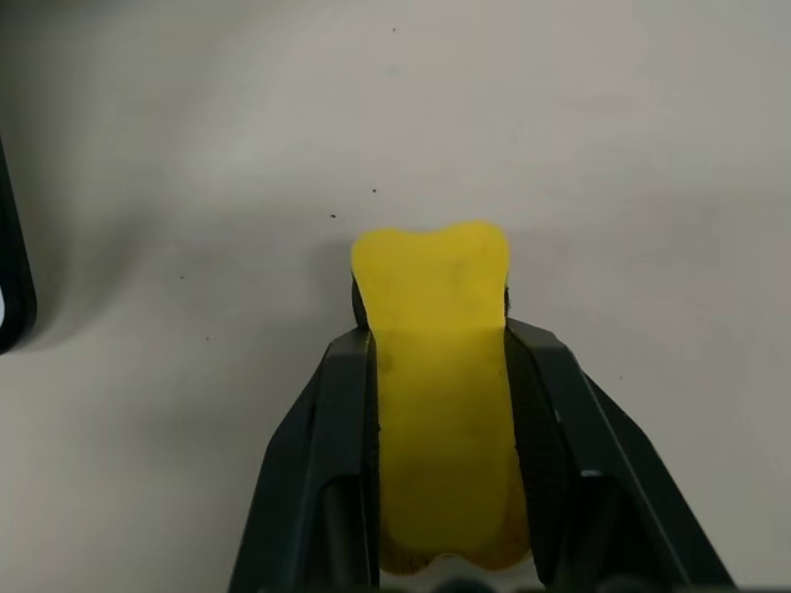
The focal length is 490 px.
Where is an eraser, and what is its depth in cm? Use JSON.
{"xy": [438, 372], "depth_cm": 8.9}
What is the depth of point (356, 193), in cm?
12.9
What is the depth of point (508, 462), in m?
0.08
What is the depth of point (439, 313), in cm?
9.4
